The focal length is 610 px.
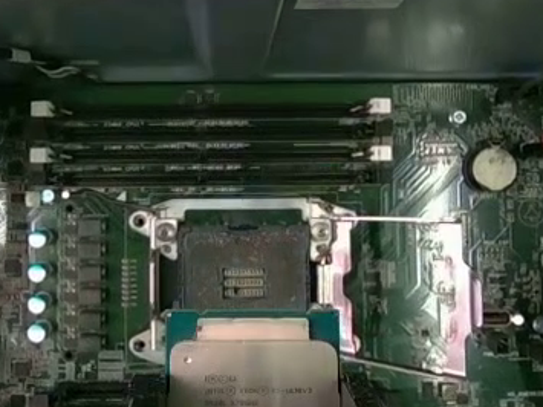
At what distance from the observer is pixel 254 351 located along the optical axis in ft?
0.518

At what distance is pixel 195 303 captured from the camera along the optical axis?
0.892 feet

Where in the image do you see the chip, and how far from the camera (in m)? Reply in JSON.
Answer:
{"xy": [251, 400], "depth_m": 0.157}

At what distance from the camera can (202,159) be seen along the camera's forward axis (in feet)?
0.900

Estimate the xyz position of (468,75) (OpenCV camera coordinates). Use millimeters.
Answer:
(89, -58, 280)

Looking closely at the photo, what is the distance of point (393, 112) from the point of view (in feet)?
0.929

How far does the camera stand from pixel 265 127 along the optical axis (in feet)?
0.906

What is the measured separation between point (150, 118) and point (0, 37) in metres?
0.084

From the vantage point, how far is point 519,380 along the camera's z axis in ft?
0.947

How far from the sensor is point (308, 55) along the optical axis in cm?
23.9

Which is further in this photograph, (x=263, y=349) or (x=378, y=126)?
(x=378, y=126)

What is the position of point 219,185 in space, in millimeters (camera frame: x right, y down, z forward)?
(-24, -8, 275)

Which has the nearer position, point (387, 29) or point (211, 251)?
point (387, 29)

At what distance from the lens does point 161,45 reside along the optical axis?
8.45 inches

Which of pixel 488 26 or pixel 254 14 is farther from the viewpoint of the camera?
pixel 488 26

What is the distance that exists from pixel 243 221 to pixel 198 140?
0.042 m

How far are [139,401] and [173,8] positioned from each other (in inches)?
4.20

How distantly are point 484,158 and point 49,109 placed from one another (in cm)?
19.4
